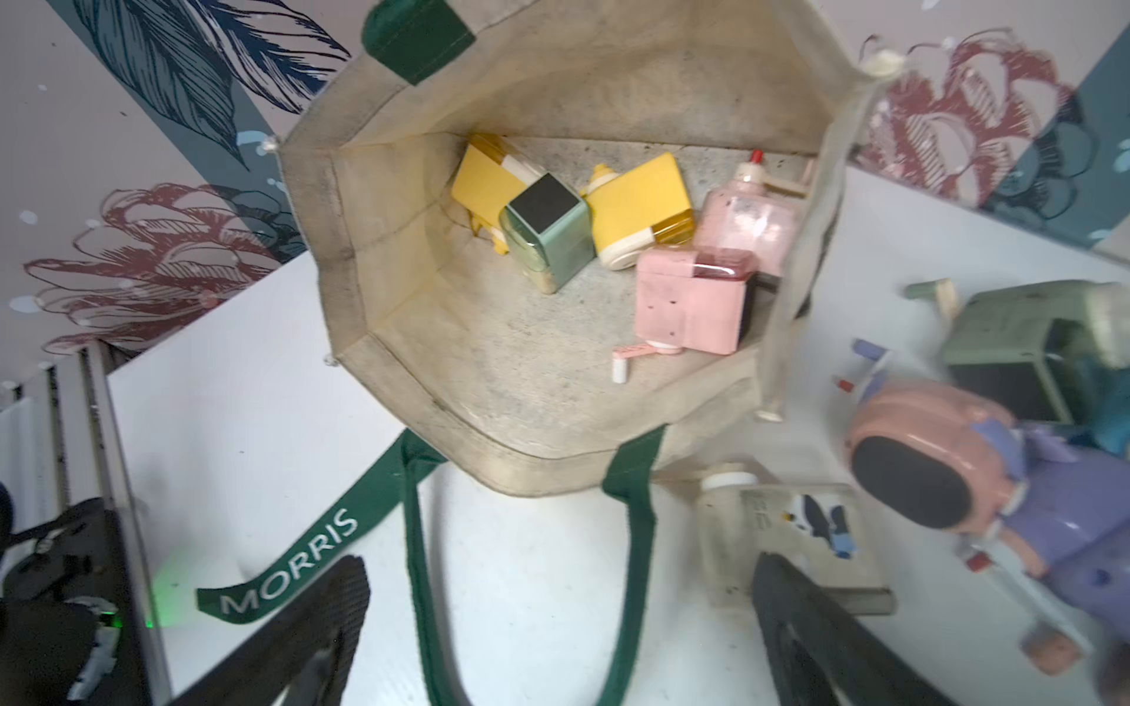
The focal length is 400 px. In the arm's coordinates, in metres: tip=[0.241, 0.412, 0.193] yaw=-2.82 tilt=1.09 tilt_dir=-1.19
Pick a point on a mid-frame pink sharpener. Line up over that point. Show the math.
Mid-frame pink sharpener: at (691, 306)
Spot straight below the gripper: (593, 624)
Offset right in the image: about 0.076 m
Offset up in the image: about 0.173 m
Image right, in the arm's axes = (cos(yaw), sin(yaw)) = (cos(-2.82), sin(-2.82)) = (-0.949, -0.316)
Image up, in the arm's axes = (-sin(yaw), cos(yaw)) = (0.316, -0.949)
Move = offset right * image right + offset up * image up = 0.076 * (-0.949, -0.316) + 0.173 * (0.316, -0.949) = (-0.017, -0.188) m
Target = tip + move = (0.241, 0.412) + (-0.017, -0.188) = (0.224, 0.224) m
Distance to move = sqrt((-0.017)^2 + (-0.188)^2) = 0.189 m
Lined up before the move (within 0.02 m)? 0.189 >= 0.02, so no
